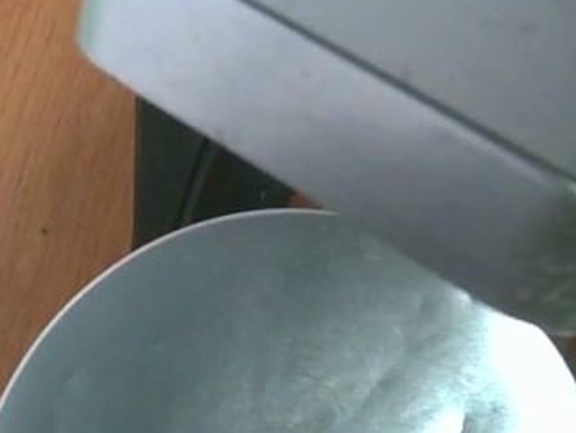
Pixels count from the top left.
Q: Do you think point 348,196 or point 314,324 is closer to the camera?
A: point 348,196
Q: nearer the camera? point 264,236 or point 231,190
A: point 264,236
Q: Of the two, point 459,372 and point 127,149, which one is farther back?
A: point 127,149
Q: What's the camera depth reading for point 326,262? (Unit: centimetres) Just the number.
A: 9.5
